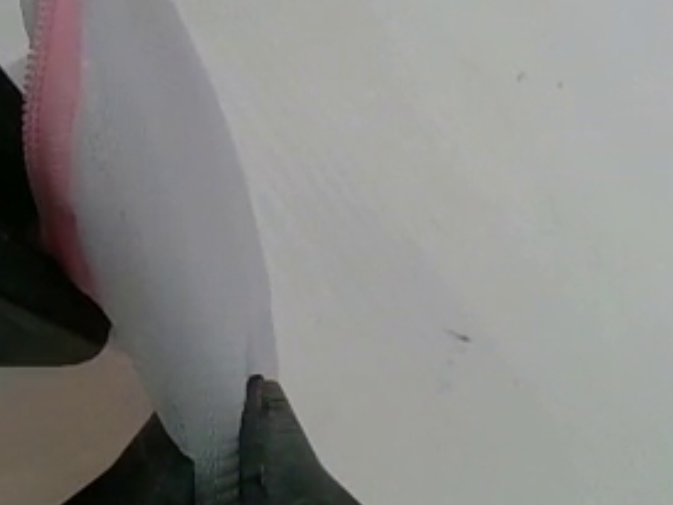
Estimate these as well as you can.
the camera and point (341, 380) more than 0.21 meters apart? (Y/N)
Y
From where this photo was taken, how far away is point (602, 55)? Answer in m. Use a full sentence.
From where the picture was taken, point (602, 55) is about 0.361 meters away.
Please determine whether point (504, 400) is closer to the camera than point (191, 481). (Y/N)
N
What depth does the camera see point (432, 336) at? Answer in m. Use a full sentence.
Measured from the camera, point (432, 336) is 0.322 meters away.
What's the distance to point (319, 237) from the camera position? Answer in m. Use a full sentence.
From the lens, point (319, 237) is about 0.324 meters away.
